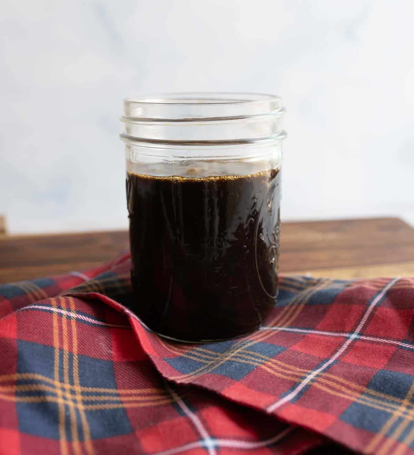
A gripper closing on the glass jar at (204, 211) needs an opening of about 7.6 centimetres.
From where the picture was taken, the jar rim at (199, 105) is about 40.6 centimetres away.
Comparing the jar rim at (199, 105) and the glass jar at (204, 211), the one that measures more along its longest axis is the glass jar.
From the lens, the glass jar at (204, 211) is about 40.3 centimetres away.
